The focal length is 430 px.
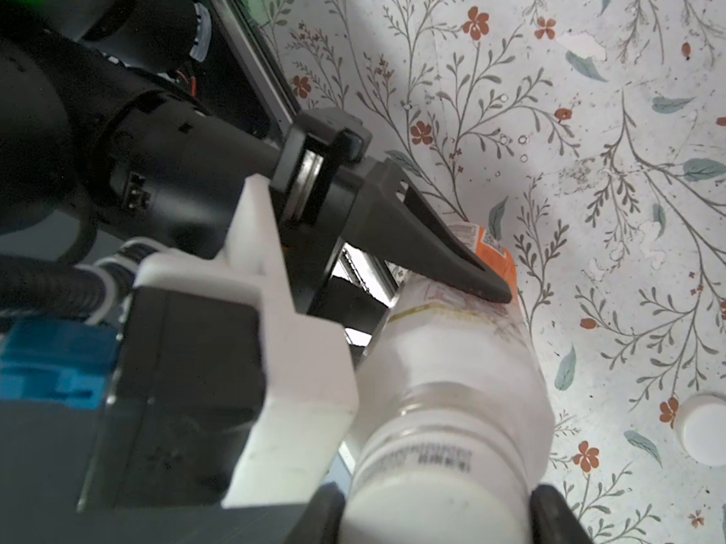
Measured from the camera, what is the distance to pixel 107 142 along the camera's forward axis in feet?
0.523

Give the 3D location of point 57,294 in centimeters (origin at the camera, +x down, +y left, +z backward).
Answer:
(0.4, 5.5, -9.1)

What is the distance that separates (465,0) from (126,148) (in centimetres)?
23.4

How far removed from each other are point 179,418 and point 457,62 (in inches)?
10.83

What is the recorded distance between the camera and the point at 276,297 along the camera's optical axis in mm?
107

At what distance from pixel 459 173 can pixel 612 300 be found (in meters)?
0.131

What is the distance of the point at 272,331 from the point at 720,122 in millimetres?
302

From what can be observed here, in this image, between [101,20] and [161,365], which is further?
[101,20]

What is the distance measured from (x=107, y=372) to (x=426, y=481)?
62 millimetres

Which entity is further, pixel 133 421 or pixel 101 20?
pixel 101 20

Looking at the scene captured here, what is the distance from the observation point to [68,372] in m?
0.088

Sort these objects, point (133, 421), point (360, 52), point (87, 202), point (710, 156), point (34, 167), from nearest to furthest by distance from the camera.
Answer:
point (133, 421) → point (34, 167) → point (87, 202) → point (710, 156) → point (360, 52)

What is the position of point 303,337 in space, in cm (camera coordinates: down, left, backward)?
(1.4, 1.2, -10.0)

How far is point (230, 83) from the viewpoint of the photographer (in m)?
0.324

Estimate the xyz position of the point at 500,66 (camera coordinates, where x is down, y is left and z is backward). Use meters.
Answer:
(-0.130, -0.094, -0.277)

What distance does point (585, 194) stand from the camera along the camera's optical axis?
265 mm

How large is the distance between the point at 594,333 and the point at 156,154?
26.1 cm

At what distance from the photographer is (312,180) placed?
0.149 meters

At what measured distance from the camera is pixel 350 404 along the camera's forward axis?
0.092 meters

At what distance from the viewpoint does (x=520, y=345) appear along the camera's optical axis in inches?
4.99

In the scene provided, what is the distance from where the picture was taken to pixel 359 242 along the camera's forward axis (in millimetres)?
150

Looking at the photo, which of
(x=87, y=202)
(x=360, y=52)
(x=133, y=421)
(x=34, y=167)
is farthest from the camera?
(x=360, y=52)

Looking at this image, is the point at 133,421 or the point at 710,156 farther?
the point at 710,156
